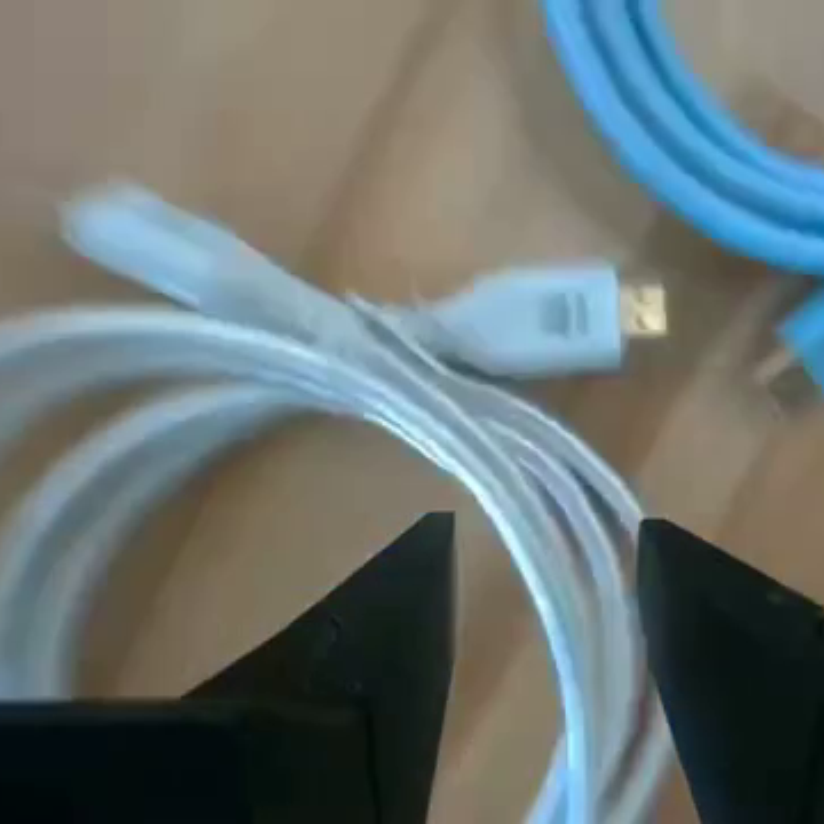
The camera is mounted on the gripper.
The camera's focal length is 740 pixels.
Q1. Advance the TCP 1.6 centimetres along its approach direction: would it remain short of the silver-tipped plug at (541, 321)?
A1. Yes

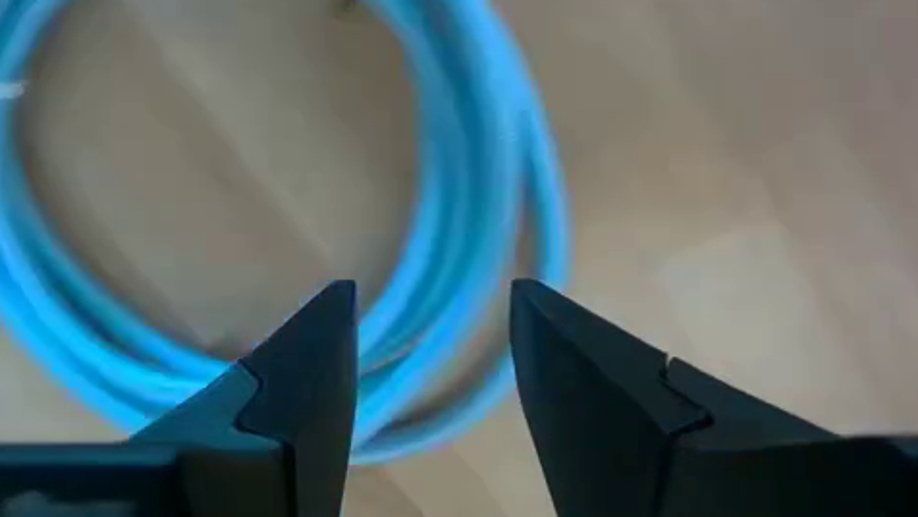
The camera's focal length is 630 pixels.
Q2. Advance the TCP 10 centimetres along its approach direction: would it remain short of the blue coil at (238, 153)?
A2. No

